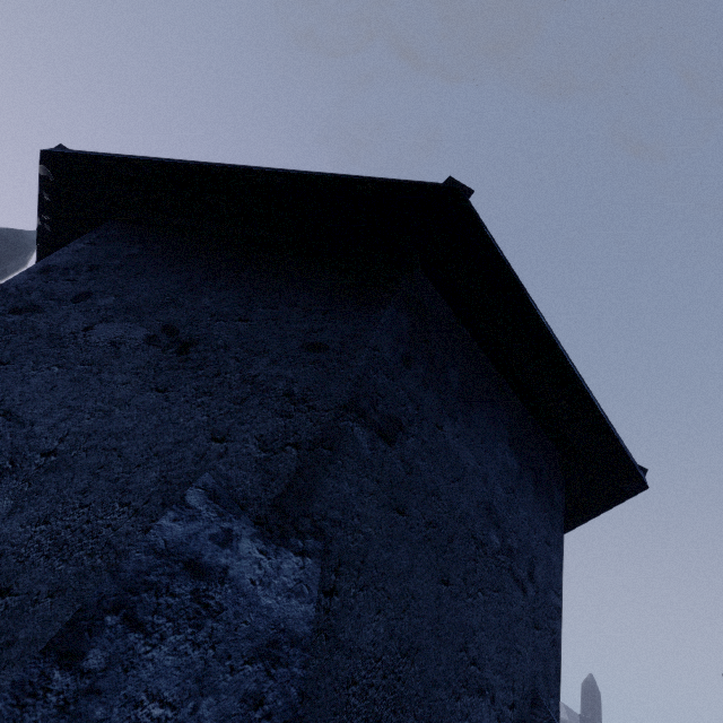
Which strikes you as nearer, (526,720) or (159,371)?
(159,371)

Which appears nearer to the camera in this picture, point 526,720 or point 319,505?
point 319,505

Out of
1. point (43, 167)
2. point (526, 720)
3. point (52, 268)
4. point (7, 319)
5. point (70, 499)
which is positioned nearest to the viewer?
point (70, 499)

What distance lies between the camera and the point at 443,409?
2.74 meters

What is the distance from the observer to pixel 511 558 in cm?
285

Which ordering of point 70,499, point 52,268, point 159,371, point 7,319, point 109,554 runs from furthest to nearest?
point 52,268
point 7,319
point 159,371
point 70,499
point 109,554

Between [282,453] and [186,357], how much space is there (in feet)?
3.41

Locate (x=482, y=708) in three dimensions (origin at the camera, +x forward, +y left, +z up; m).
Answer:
(2.21, -0.74, -2.12)

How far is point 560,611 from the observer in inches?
125

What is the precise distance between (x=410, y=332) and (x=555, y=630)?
9.14 feet

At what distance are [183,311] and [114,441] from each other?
43.5 inches

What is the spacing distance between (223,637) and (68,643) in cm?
39

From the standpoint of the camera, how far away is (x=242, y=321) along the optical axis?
259 cm

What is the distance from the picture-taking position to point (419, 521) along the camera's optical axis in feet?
7.40

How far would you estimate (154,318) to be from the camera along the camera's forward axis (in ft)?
8.82

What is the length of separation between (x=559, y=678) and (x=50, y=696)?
3562 millimetres

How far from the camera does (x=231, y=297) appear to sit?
110 inches

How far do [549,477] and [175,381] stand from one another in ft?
11.8

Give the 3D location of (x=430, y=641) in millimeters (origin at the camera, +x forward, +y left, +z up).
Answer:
(2066, -397, -1598)

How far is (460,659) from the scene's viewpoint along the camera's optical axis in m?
2.19

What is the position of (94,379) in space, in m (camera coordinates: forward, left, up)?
(2.30, 1.70, -0.11)

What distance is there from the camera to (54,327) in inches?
106

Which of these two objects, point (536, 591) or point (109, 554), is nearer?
point (109, 554)
